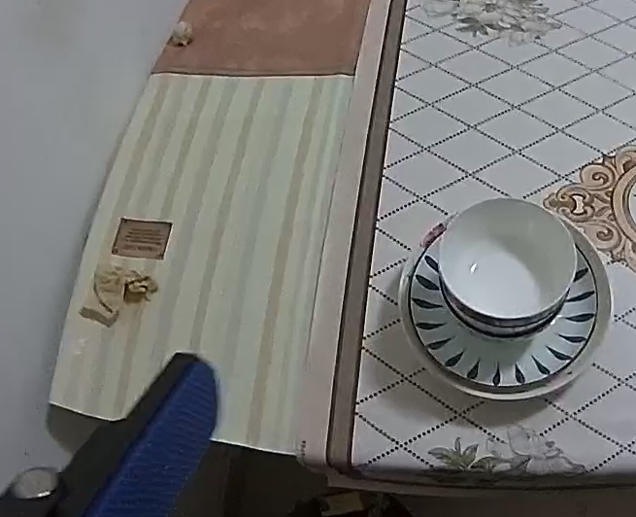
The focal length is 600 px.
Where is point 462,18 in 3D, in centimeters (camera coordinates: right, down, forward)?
(18.7, -32.1, 73.5)

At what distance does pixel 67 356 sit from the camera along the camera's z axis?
2.059 feet

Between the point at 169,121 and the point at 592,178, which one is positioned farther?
the point at 169,121

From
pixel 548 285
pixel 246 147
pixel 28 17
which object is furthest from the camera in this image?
pixel 246 147

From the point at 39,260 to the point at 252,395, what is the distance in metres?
0.285

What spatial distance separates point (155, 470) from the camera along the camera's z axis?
0.100m

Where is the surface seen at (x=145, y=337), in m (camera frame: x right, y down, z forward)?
(-0.190, 0.088, 0.630)

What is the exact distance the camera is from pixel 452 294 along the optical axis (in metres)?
0.452

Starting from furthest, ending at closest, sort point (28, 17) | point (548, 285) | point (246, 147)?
point (246, 147)
point (28, 17)
point (548, 285)

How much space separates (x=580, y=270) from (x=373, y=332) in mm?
208

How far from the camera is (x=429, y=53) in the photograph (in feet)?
2.362

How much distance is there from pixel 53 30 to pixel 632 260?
67.4 centimetres

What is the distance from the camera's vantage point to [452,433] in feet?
1.713

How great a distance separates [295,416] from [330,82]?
0.410 metres

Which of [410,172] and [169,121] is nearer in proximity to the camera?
[410,172]

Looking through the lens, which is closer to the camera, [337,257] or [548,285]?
[548,285]

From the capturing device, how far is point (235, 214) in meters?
0.672

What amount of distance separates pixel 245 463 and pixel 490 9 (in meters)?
0.952

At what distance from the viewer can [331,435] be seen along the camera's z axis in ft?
1.791

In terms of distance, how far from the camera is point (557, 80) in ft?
2.173

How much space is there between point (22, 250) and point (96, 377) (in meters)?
0.157

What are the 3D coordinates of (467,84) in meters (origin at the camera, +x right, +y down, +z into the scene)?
(0.179, -0.212, 0.686)

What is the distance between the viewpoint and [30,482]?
0.085 m
